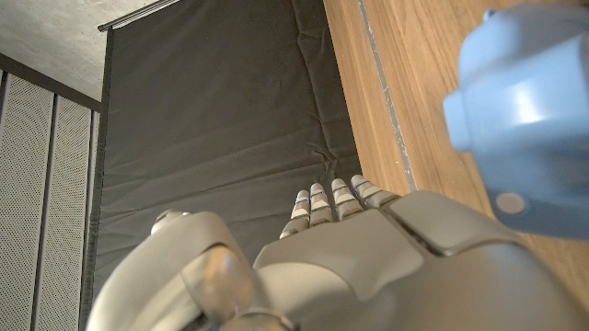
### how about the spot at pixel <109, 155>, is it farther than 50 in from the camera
No.

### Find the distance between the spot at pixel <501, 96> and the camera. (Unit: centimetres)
6.9 cm.

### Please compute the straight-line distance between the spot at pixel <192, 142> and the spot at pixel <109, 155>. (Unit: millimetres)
323 mm.

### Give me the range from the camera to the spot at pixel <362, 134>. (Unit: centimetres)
47.4 cm.

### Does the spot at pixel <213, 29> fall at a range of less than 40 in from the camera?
Yes.

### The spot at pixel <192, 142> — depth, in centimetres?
66.2 cm.

